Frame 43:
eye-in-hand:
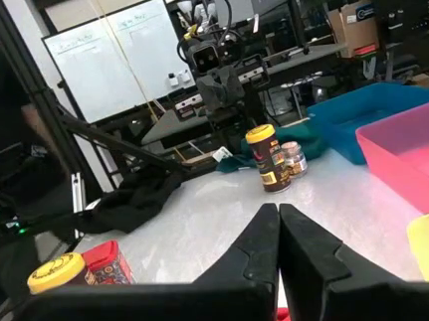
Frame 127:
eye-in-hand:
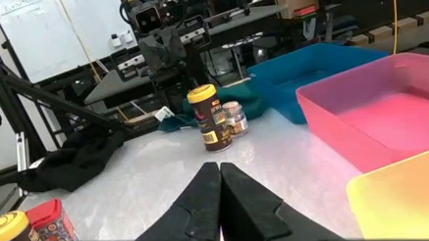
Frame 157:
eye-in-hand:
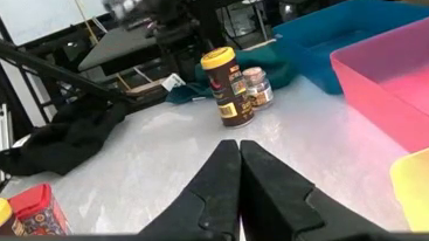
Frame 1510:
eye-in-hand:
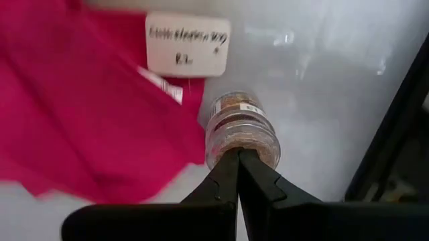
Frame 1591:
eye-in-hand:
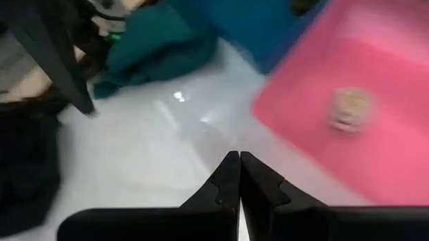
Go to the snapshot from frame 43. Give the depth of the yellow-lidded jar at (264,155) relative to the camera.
0.527 metres.
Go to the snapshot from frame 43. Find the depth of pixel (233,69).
0.554 metres.
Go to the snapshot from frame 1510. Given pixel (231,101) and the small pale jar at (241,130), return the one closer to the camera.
The small pale jar at (241,130).
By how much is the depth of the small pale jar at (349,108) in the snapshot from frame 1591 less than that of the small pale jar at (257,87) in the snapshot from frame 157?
0.363 metres.
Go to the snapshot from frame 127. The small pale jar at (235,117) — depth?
0.583 metres.
